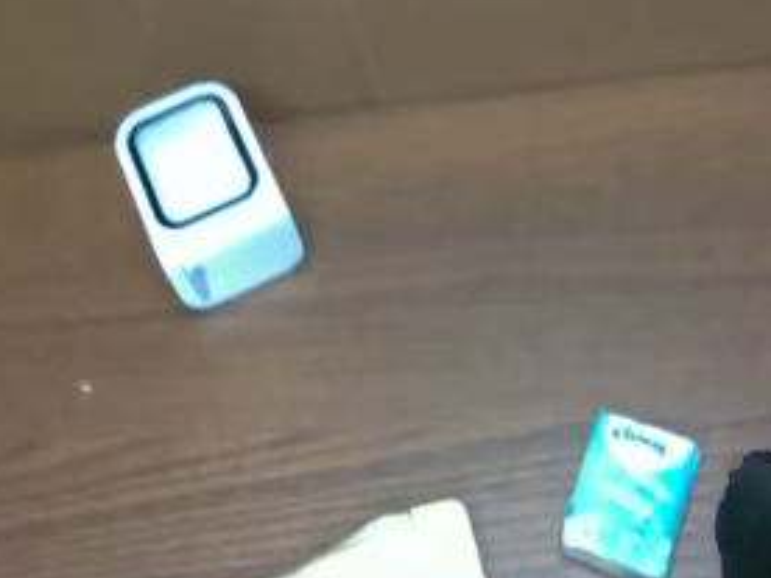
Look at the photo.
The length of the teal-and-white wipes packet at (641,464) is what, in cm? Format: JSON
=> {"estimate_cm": 7.6}
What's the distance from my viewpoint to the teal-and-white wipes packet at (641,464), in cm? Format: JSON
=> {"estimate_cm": 46.2}
